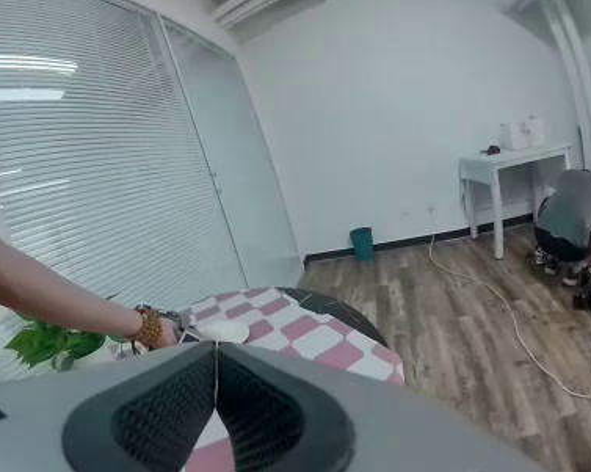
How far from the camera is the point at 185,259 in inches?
40.41

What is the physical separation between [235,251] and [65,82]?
1.251 meters

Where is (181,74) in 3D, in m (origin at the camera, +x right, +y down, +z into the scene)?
(-0.653, -1.027, 1.179)

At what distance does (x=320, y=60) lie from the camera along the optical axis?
6.973 ft

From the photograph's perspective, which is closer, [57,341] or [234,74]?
[57,341]

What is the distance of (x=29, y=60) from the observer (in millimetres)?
361

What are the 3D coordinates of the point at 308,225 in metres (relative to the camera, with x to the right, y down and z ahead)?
(0.139, -0.119, 2.648)

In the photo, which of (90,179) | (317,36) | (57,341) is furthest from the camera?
(317,36)

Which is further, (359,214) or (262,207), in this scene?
(359,214)

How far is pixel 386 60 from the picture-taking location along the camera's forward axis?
2030 millimetres

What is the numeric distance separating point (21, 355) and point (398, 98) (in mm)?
2910

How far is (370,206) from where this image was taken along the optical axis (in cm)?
250.2

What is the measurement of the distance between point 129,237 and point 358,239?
214.7 cm

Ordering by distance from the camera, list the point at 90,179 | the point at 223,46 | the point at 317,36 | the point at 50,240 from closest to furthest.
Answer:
the point at 50,240 → the point at 90,179 → the point at 223,46 → the point at 317,36

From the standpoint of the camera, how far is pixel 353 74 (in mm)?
2126

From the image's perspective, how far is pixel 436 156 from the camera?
223.1cm

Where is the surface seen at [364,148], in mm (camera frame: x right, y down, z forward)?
(706, -849, 2333)

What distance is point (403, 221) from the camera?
8.168 ft

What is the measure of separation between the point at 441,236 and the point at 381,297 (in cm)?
114.0

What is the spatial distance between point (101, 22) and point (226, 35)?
64.81 inches

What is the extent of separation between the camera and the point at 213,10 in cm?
166.8

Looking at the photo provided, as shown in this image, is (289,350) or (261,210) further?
(261,210)

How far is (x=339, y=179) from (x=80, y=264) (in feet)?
7.613
